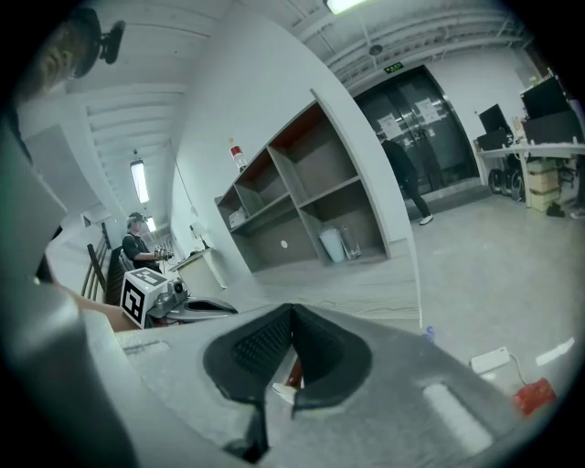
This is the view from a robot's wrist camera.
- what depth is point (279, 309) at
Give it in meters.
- approx. 0.098 meters
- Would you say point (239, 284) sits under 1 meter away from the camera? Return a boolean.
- true
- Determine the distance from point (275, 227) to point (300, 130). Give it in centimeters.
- approx. 53.5 centimeters
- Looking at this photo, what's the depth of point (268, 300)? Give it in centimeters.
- approx. 50.6 centimeters
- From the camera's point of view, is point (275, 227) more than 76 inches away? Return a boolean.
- false
